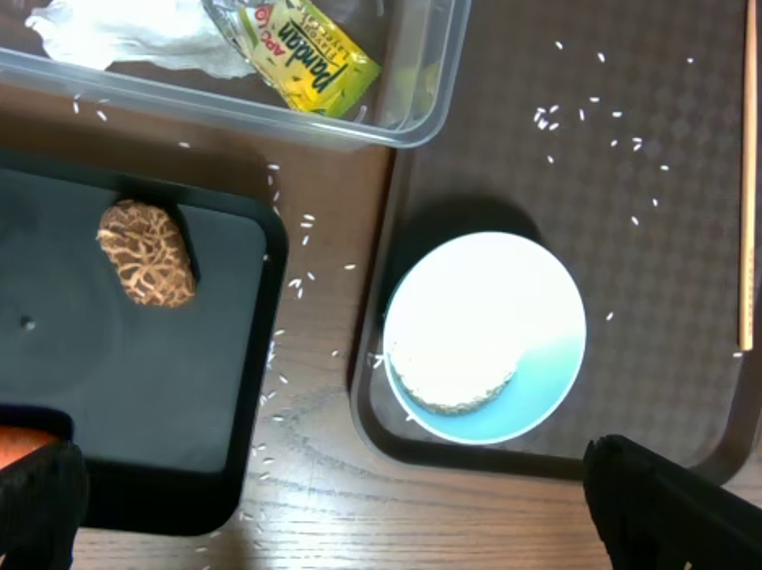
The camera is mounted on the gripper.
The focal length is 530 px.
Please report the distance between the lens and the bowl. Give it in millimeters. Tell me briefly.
The camera sees the bowl at a depth of 321 mm.
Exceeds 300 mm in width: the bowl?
nope
